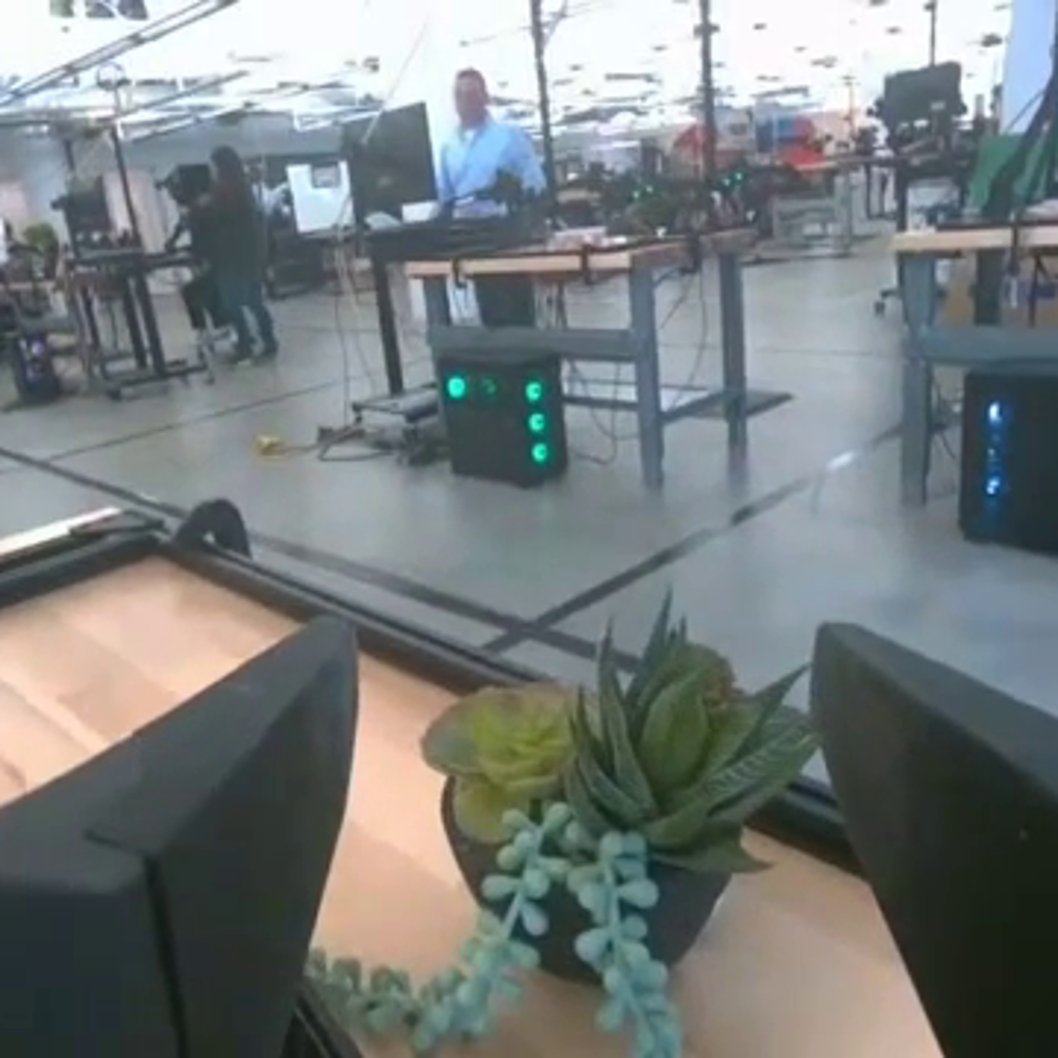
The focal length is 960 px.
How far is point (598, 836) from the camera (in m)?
0.280
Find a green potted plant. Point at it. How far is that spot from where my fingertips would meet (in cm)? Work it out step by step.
Where the fingertips would meet: at (587, 688), depth ≈ 10.9 cm
Green potted plant: at (609, 780), depth ≈ 28.0 cm
Ahead = object depth - fingertip depth = 28.0 - 10.9 = 17.1 cm
Right of the fingertips ≈ 2.3 cm
Down from the fingertips ≈ 5.6 cm
Total distance = √(ahead² + right² + down²) = √(17.1² + 2.3² + 5.6²) = 18.1 cm
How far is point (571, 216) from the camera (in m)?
3.702
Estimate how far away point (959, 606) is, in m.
2.288
